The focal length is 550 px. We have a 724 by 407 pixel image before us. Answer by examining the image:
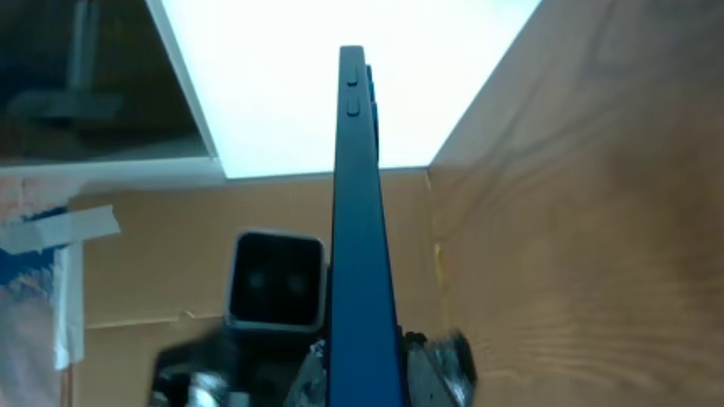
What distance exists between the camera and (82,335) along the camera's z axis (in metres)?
0.82

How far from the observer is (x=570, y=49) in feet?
1.59

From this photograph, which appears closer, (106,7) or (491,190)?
(491,190)

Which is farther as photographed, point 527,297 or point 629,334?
point 527,297

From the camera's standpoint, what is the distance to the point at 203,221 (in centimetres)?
89.8

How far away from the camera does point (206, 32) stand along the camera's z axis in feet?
1.78

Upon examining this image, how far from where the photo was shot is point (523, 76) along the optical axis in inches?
22.85

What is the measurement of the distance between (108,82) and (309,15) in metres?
0.52

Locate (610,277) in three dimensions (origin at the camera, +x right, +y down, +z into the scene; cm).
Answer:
(20.1, 6.0, 44.4)

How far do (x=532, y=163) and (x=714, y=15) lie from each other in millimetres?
262

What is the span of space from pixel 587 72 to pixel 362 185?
1.341 feet

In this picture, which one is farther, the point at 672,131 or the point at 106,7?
the point at 106,7

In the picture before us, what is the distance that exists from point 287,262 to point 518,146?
42.9 cm

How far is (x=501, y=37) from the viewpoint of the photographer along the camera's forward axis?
585 millimetres

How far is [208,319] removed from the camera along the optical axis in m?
0.85

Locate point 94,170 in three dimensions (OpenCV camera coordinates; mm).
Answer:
(-444, -56, 891)

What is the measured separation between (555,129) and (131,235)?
0.67 m

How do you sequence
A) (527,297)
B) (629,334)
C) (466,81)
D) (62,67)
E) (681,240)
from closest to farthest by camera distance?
(681,240) → (629,334) → (527,297) → (466,81) → (62,67)

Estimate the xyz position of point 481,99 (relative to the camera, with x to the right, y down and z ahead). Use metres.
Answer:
(0.155, -0.135, 0.707)

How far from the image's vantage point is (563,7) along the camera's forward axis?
1.611 feet

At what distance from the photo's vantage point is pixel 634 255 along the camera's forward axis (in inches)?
16.27

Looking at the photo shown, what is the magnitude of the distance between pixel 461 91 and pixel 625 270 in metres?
0.35

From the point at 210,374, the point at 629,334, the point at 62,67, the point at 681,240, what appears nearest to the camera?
the point at 210,374
